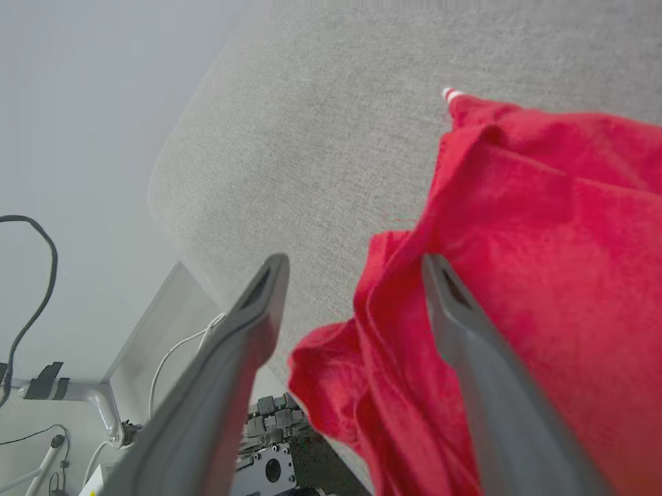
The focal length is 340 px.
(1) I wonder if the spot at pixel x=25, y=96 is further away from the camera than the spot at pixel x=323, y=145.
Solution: Yep
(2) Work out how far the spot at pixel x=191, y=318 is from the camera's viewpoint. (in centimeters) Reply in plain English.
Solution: 95.4 centimeters, roughly.
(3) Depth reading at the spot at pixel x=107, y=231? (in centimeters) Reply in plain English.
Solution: It's 77.1 centimeters away.
